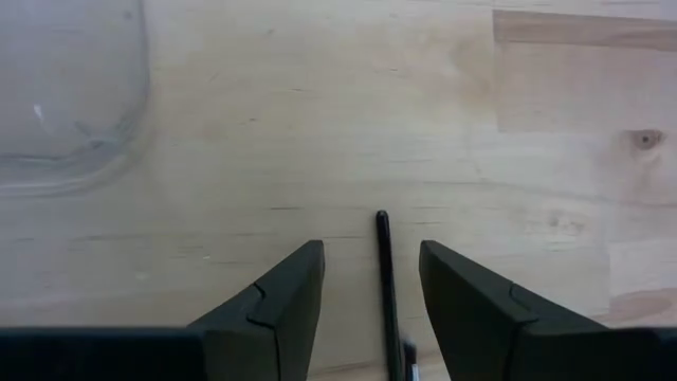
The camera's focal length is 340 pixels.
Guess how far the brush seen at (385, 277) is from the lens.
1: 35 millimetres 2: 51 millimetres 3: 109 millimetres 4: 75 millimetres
3
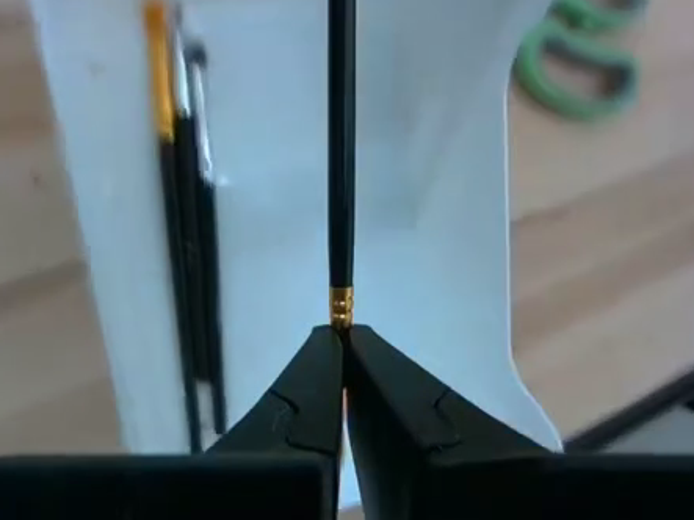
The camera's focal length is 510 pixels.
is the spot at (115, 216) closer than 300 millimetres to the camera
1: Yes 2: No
1
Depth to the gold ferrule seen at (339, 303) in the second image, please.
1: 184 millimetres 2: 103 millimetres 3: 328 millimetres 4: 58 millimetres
2
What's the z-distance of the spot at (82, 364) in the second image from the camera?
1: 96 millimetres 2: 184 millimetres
2
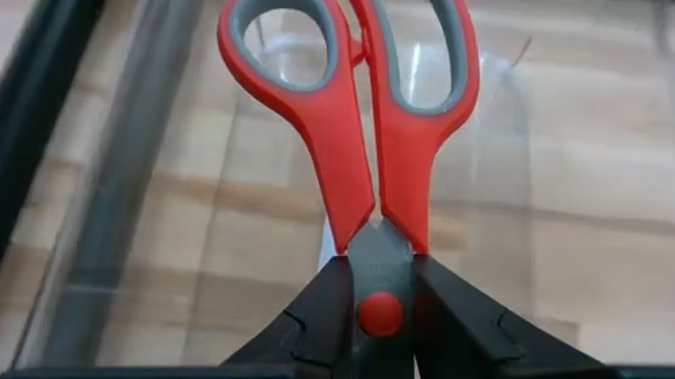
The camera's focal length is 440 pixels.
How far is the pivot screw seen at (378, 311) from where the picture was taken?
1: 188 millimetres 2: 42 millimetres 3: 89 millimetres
3
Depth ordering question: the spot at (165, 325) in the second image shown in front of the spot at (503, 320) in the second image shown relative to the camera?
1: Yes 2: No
1
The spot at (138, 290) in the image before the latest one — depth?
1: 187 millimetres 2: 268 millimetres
1
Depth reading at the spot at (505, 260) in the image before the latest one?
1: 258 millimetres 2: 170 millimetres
1
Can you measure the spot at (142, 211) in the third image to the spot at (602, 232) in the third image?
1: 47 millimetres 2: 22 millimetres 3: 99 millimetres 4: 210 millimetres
4
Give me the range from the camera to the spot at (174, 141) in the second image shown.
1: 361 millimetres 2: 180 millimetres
2
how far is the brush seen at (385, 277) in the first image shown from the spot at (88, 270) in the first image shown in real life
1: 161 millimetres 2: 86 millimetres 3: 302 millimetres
2
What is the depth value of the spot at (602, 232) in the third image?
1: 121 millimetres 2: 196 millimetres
2
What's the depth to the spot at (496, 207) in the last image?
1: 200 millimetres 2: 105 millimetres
1
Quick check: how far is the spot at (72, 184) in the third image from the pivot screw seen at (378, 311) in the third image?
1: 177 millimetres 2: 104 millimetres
1
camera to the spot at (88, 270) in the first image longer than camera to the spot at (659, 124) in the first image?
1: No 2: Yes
1
